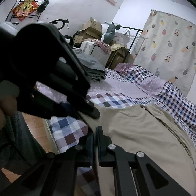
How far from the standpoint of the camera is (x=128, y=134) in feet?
0.670

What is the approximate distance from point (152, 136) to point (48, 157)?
0.870 feet

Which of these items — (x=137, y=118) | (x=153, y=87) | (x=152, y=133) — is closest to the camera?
(x=152, y=133)

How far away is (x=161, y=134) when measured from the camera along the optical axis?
0.818 feet

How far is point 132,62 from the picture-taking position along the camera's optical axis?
59.88 inches

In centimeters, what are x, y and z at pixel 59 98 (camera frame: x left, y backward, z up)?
(12.3, -28.2, 0.0)

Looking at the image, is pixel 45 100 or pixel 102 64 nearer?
pixel 45 100

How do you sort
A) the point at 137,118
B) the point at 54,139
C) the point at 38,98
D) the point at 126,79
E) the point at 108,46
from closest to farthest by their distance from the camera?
the point at 38,98 → the point at 54,139 → the point at 137,118 → the point at 126,79 → the point at 108,46

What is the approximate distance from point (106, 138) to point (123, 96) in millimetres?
328

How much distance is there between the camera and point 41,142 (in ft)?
1.683

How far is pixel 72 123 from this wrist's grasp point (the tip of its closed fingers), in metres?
0.120

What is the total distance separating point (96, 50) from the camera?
3.899ft

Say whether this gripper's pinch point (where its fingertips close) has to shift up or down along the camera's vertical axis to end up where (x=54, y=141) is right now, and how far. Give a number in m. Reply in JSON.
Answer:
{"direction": "down", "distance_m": 0.057}

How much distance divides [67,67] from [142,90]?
35.95 inches

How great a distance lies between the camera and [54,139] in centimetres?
19.4

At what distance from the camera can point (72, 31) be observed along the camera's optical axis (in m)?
1.454

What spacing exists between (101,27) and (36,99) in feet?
6.276

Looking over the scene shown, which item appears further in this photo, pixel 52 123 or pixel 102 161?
pixel 52 123

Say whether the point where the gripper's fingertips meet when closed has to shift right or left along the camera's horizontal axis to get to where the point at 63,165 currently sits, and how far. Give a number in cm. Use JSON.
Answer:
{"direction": "left", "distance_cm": 2.2}

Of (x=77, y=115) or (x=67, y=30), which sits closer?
(x=77, y=115)

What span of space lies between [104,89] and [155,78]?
2.821 ft

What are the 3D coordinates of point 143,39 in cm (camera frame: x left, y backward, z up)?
(-84.9, -131.3, 109.1)

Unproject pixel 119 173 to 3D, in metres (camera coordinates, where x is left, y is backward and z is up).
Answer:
(-0.015, -0.046, -0.050)

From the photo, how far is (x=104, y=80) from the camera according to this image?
51.5 centimetres

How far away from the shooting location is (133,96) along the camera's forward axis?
1.831ft

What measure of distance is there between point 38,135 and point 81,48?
1.296 metres

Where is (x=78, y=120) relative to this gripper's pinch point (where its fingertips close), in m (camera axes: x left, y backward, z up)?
(0.047, -0.107, -0.013)
